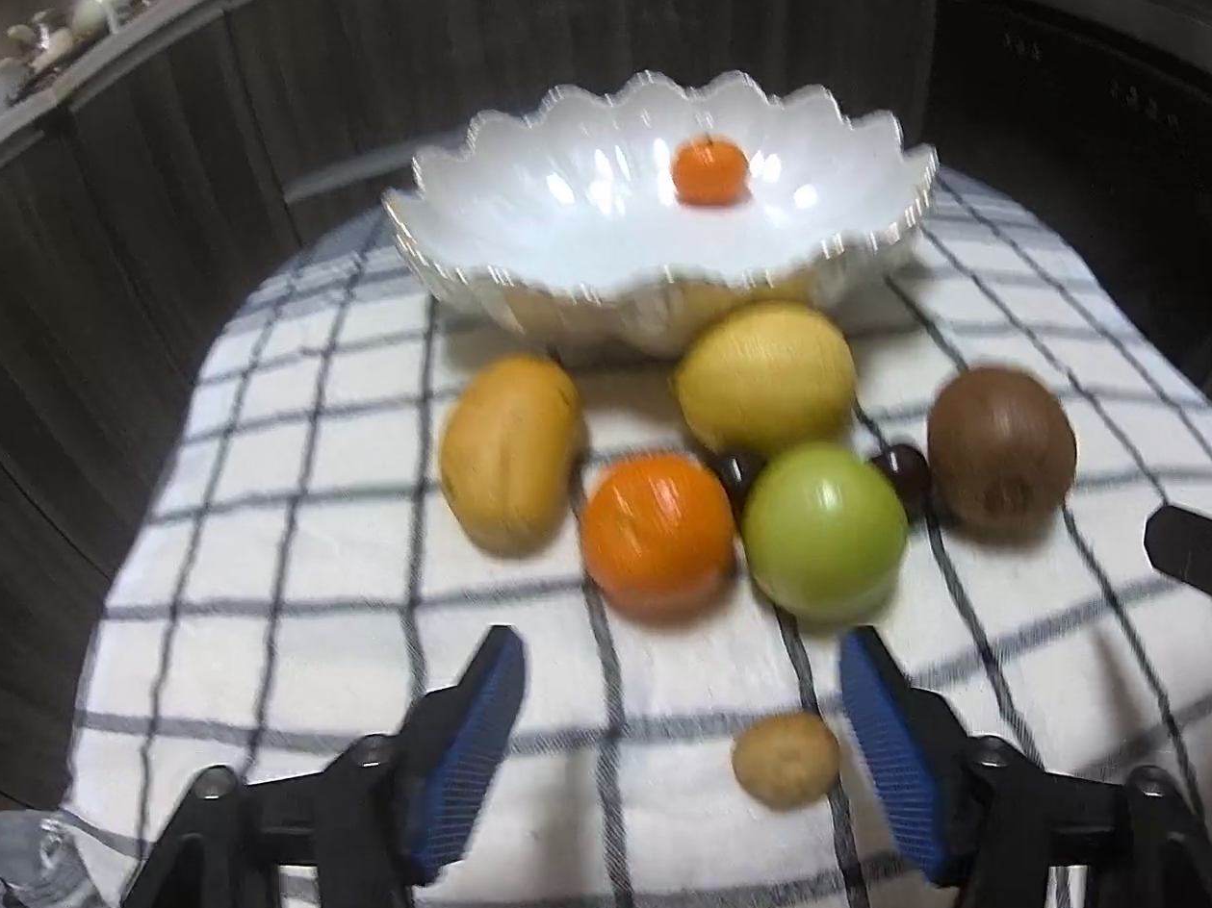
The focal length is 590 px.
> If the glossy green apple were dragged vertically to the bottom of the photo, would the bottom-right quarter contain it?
Yes
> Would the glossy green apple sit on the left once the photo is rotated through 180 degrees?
Yes
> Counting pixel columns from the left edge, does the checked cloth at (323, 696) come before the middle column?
Yes
